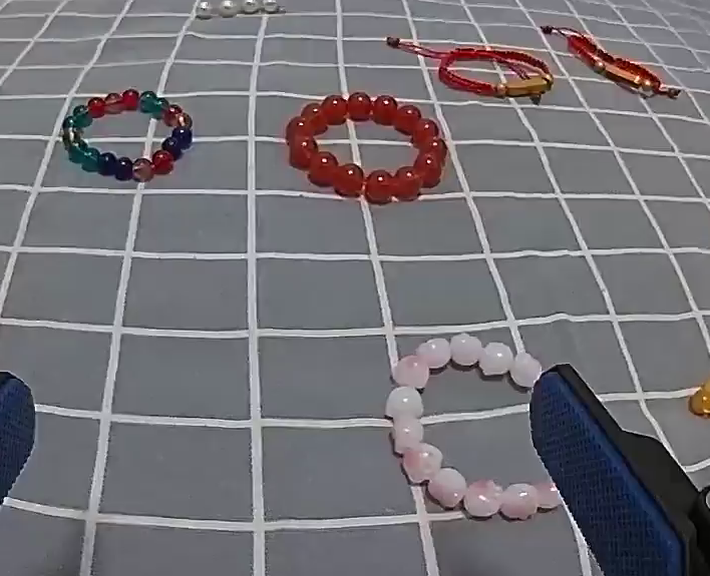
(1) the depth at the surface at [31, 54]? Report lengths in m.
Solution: approximately 0.323 meters
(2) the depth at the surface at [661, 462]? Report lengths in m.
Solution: approximately 0.084 meters
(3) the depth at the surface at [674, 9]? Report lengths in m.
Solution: approximately 0.500 meters
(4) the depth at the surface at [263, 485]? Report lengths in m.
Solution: approximately 0.182 meters
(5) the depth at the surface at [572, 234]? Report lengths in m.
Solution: approximately 0.275 meters
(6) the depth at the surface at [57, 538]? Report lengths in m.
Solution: approximately 0.158 meters
